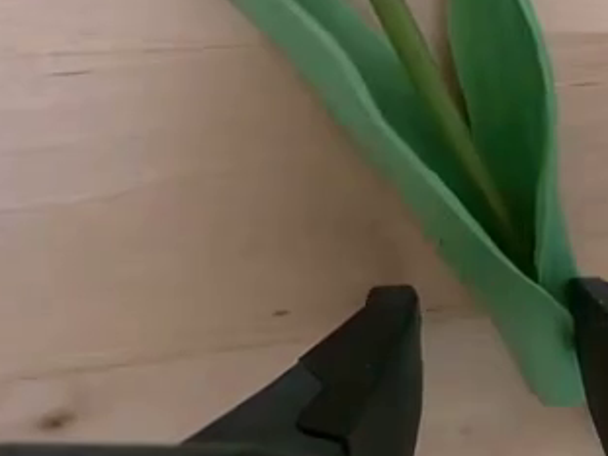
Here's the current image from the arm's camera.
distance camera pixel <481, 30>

8.4cm

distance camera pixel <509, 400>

9.9cm

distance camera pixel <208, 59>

8.6cm

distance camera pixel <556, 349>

9.4cm

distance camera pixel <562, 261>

9.4cm

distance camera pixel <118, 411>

9.6cm

